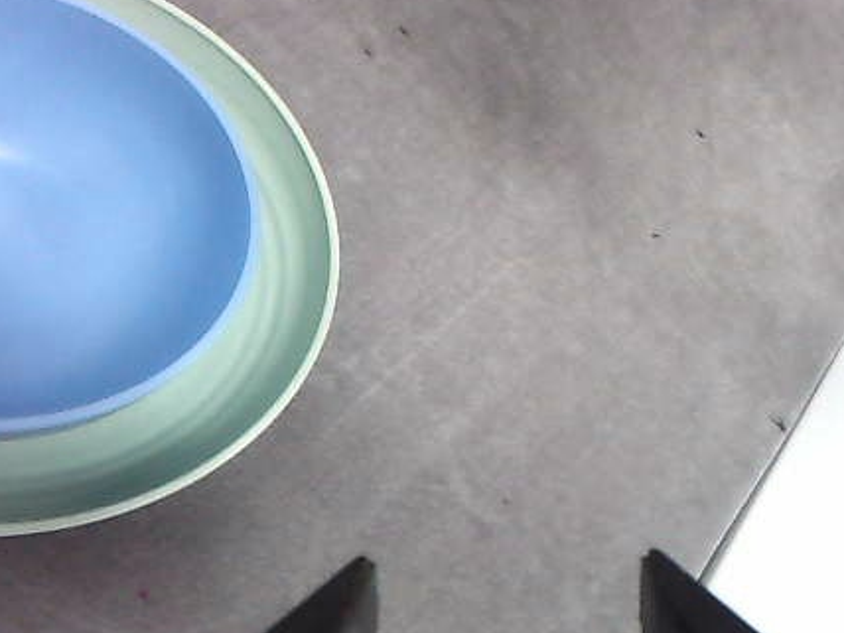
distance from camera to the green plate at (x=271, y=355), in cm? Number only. 28.2
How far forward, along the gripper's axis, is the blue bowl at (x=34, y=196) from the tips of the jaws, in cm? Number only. 18.5
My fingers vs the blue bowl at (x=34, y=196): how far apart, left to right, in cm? left: 15.4
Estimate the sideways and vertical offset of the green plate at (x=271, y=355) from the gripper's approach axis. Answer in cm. left: 7.7, down: 2.5
